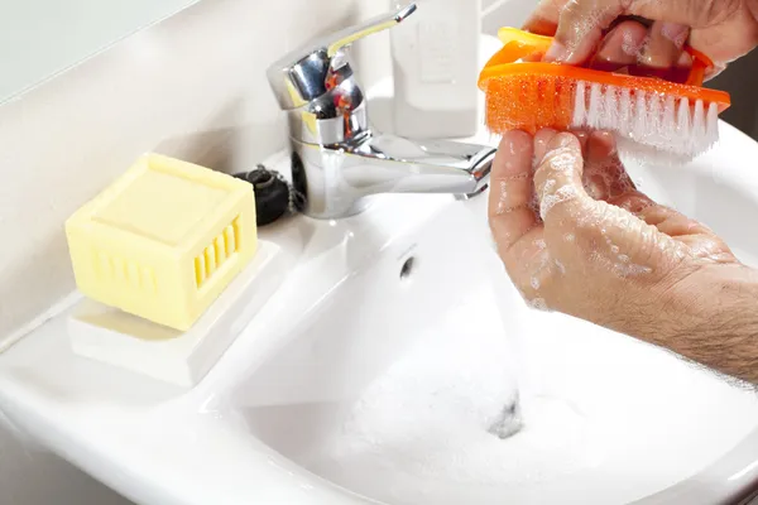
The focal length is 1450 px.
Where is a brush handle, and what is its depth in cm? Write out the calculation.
Location: (541, 47)
Opposite edges: (503, 44), (713, 67)
Size in the image = √((713 - 503)² + (67 - 44)²) = 211 px
Real size ≈ 10.9 cm
Depth = focal length × real size / size in the image = 1450 × 10.9 / 211 = 74.9 cm
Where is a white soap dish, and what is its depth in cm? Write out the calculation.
Location: (173, 344)
Opposite edges: (77, 354), (289, 265)
Size in the image = √((289 - 77)² + (354 - 265)²) = 230 px
Real size ≈ 11.4 cm
Depth = focal length × real size / size in the image = 1450 × 11.4 / 230 = 71.9 cm
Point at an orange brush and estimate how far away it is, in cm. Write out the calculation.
Location: (600, 99)
Opposite edges: (479, 76), (716, 121)
Size in the image = √((716 - 479)² + (121 - 76)²) = 241 px
Real size ≈ 12.2 cm
Depth = focal length × real size / size in the image = 1450 × 12.2 / 241 = 73.4 cm
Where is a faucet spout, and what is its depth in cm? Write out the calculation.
Location: (384, 172)
Opposite edges: (293, 177), (490, 162)
Size in the image = √((490 - 293)² + (177 - 162)²) = 198 px
Real size ≈ 10.8 cm
Depth = focal length × real size / size in the image = 1450 × 10.8 / 198 = 79.1 cm
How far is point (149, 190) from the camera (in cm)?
73.9
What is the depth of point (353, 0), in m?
0.88
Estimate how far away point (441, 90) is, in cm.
87.0
